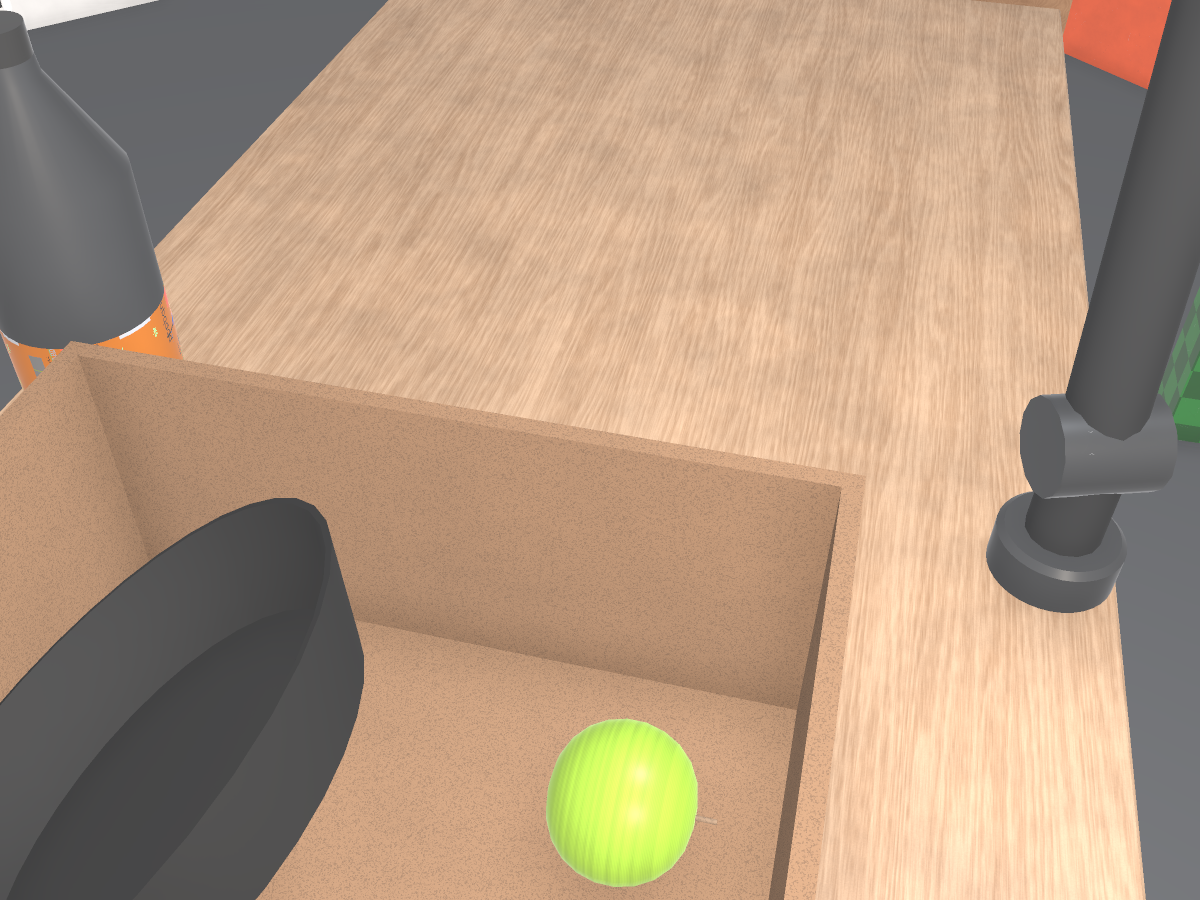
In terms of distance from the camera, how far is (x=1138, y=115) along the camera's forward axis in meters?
2.760

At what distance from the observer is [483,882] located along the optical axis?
58.1cm

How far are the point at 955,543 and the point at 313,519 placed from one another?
0.435m

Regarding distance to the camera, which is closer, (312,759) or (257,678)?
(312,759)

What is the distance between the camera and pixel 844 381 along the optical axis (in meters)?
0.872

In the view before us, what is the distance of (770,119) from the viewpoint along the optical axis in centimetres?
116.8

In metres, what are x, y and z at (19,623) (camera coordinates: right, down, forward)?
(-0.286, 0.085, 0.599)

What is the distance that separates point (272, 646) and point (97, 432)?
0.198 meters

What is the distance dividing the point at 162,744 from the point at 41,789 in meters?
0.069

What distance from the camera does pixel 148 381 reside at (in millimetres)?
609

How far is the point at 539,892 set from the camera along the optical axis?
577 mm

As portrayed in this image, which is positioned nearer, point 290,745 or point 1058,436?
point 290,745

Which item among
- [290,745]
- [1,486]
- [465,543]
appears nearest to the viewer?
[290,745]

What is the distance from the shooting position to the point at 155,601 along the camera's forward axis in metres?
0.556

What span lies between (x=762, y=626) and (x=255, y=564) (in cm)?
25.2

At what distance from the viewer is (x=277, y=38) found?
301.3 cm

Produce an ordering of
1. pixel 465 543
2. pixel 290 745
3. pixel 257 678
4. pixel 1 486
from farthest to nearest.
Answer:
1. pixel 465 543
2. pixel 1 486
3. pixel 257 678
4. pixel 290 745

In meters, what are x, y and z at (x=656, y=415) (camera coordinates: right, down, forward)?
(0.039, -0.024, 0.841)

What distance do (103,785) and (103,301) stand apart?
0.250 m

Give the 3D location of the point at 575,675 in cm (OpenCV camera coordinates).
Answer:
(-1.4, 12.4, 67.2)

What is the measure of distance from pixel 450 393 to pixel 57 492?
303 mm

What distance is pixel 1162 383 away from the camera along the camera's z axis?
198.4 cm

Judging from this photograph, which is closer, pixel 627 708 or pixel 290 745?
pixel 290 745
